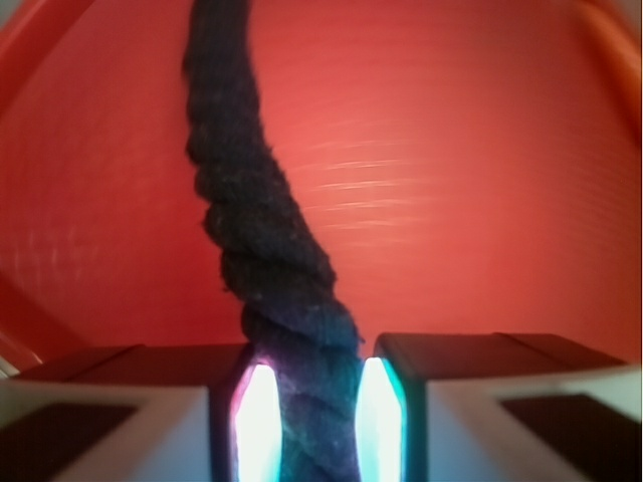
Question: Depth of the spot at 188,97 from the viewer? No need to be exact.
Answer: 13 centimeters

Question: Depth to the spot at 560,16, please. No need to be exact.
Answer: 14 centimeters

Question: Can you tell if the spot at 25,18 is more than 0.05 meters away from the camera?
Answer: Yes

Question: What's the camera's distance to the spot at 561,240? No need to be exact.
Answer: 16 centimeters

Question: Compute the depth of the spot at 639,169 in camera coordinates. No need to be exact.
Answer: 16 centimeters

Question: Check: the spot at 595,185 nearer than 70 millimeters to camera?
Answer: No

